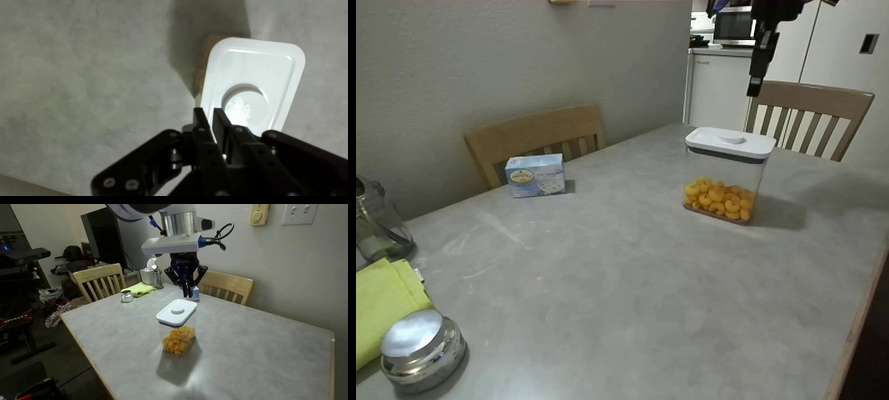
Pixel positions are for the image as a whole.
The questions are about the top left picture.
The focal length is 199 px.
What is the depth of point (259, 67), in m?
0.22
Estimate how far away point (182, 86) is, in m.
0.41
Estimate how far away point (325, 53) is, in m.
0.37
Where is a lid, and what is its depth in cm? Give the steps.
Location: (263, 70)
Edge pixels: (205, 77), (294, 94)
Span in the image = √((294 - 205)² + (94 - 77)²) = 91 px
Real span ≈ 10.7 cm
Distance = focal length · real span / span in the image = 199 · 10.7 / 91 = 23.4 cm
